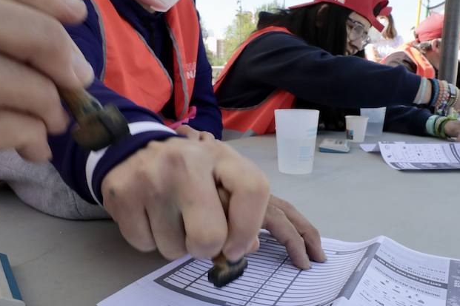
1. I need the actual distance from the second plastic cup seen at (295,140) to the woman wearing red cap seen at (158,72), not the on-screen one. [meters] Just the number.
0.297
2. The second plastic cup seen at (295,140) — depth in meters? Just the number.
1.012
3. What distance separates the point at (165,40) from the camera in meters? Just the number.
1.189
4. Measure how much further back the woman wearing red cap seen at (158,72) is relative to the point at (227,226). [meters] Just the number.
0.592
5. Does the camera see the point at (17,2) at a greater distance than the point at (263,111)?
no
